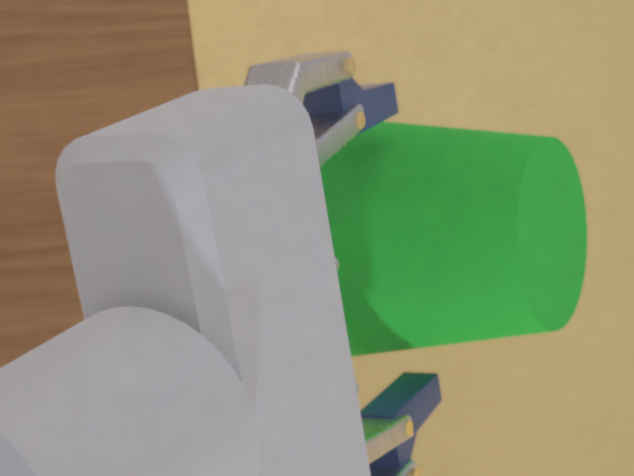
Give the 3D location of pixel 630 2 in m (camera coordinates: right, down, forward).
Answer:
(0.288, -0.216, 1.352)

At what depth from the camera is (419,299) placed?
420 mm

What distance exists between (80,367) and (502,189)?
0.507ft

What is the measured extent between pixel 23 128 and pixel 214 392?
25.2cm

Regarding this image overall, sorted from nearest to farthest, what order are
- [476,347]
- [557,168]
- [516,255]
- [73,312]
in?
[516,255] → [557,168] → [73,312] → [476,347]

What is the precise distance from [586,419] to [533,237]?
2.892 ft

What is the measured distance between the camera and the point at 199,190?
0.316 meters

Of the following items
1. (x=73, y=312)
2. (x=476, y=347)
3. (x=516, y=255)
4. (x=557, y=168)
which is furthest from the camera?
(x=476, y=347)

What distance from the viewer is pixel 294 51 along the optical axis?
129.7cm

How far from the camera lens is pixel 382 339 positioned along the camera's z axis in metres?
0.438

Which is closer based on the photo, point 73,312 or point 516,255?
point 516,255

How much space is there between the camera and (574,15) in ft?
4.400

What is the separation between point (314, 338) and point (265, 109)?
0.057 m

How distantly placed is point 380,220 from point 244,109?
3.54 inches

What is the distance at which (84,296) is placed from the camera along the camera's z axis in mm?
335

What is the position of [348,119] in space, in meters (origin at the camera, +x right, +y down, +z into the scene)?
(0.008, -0.032, 0.396)

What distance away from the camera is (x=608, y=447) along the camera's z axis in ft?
4.141

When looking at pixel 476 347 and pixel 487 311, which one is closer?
pixel 487 311

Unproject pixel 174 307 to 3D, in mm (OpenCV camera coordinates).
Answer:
(-31, 15, 324)

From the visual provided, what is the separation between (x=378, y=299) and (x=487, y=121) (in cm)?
90.2

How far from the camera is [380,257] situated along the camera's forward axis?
16.50 inches

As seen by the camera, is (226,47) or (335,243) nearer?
(335,243)

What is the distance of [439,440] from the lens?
4.078 feet
